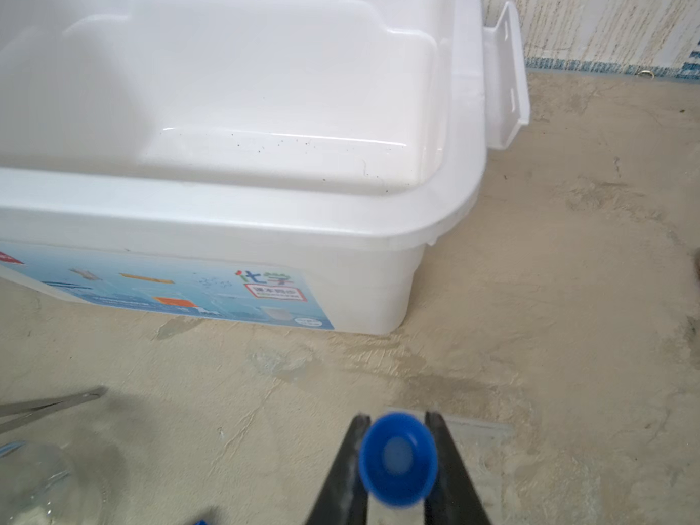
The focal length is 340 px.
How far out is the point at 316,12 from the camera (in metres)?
0.256

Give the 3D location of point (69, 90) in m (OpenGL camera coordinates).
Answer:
(-0.218, 0.128, -0.298)

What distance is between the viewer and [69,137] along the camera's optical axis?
0.303m

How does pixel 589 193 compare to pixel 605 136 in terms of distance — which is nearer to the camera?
pixel 589 193

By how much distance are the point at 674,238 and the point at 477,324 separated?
0.192 m

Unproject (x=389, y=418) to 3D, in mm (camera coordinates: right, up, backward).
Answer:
(9, -30, -72)

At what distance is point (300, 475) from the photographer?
0.741 ft

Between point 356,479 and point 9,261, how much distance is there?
23.5 centimetres

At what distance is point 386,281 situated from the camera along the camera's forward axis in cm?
15.5

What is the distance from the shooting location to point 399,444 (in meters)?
0.072

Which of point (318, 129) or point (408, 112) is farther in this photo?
point (318, 129)

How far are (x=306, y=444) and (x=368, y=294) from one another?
11.9 centimetres

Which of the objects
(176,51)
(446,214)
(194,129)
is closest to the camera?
(446,214)

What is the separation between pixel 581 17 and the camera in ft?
1.142

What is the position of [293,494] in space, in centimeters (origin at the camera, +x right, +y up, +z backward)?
(-3.2, -13.1, -22.2)

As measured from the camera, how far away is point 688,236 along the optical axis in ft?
0.837

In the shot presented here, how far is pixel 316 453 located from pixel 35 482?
0.462ft

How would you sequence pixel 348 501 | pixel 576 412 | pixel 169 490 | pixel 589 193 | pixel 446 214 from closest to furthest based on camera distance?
1. pixel 348 501
2. pixel 446 214
3. pixel 576 412
4. pixel 169 490
5. pixel 589 193

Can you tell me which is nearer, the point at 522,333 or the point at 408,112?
the point at 522,333

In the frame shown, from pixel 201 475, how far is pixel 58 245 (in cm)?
15.1

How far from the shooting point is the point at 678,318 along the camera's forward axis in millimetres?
228

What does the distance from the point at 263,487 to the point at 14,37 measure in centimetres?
32.9

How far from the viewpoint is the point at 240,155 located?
0.354 m
